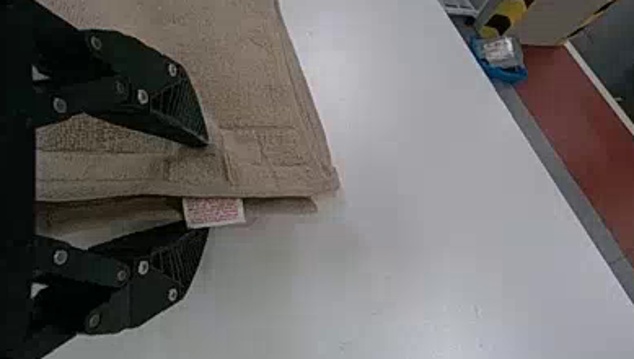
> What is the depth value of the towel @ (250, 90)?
9.8 inches
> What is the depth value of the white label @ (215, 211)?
7.7 inches
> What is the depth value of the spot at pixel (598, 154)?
75.0 inches
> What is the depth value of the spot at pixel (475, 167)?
12.0 inches
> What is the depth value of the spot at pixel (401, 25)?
14.5 inches
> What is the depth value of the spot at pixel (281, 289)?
8.0 inches
